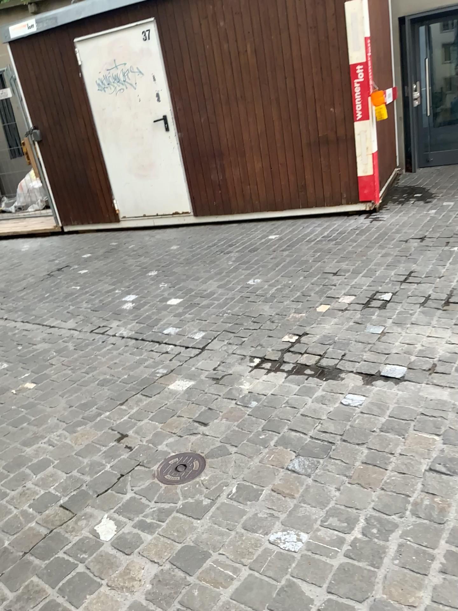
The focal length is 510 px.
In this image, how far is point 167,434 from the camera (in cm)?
216

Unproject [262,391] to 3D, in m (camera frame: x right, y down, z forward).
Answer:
(0.16, 0.44, 2.40)

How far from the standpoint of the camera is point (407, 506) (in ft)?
5.10

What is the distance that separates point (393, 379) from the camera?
7.59 ft

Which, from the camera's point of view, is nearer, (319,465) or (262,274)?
(319,465)

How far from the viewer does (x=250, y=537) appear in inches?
60.0

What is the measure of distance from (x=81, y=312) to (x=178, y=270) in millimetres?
990

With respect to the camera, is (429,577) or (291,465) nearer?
(429,577)

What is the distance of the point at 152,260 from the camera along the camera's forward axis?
4895 millimetres

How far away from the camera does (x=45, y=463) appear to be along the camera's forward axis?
2084mm

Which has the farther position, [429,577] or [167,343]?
[167,343]

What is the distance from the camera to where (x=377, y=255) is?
3.95 meters

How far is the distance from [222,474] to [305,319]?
1.45 m

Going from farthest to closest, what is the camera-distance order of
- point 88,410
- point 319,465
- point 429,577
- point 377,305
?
point 377,305 → point 88,410 → point 319,465 → point 429,577

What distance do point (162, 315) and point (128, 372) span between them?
837 mm

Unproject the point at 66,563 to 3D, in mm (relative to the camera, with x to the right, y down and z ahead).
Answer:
(-487, 800, 1541)

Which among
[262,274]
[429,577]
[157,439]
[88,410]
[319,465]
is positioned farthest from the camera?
[262,274]

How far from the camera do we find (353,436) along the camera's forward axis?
1949 mm

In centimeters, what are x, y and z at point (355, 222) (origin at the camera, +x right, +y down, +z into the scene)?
(123, -74, 492)

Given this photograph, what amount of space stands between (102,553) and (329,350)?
60.7 inches

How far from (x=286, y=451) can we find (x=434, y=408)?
2.09 ft

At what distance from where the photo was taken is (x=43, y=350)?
3.30m

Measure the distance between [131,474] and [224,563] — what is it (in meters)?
0.59
